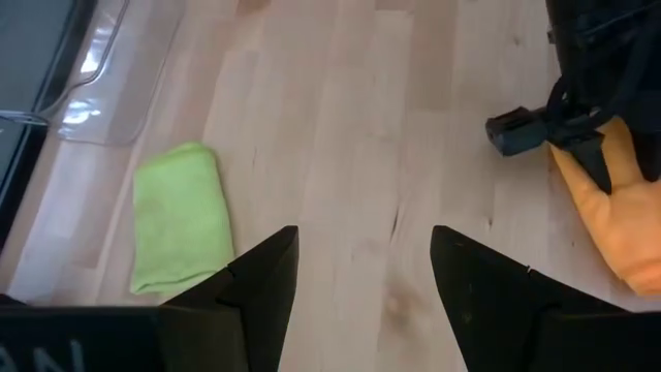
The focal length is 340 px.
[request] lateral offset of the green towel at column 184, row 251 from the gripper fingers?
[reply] 168 millimeters to the left.
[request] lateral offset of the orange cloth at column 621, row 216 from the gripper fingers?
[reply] 231 millimeters to the right.
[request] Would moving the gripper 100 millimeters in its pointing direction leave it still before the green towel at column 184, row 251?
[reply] Yep.
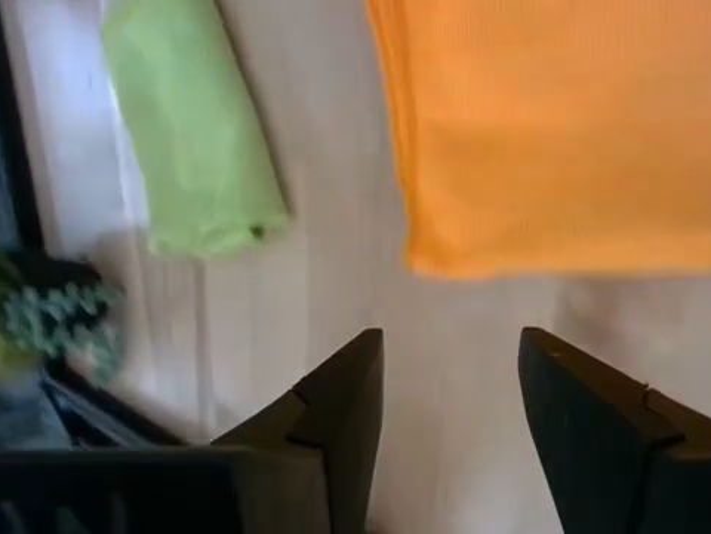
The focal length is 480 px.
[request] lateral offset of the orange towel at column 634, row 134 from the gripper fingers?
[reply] 72 millimeters to the right.
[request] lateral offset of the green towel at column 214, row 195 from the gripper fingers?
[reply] 119 millimeters to the left.
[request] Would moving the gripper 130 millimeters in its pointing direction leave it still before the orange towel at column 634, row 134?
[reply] Nope.
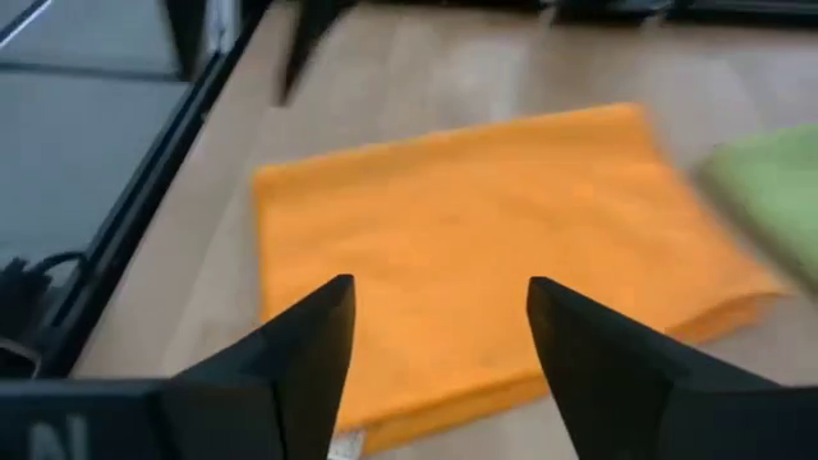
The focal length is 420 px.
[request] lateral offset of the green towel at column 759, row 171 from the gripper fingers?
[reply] 241 millimeters to the right.
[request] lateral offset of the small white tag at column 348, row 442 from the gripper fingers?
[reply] 41 millimeters to the left.
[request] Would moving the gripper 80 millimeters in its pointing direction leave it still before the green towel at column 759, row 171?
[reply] Yep.
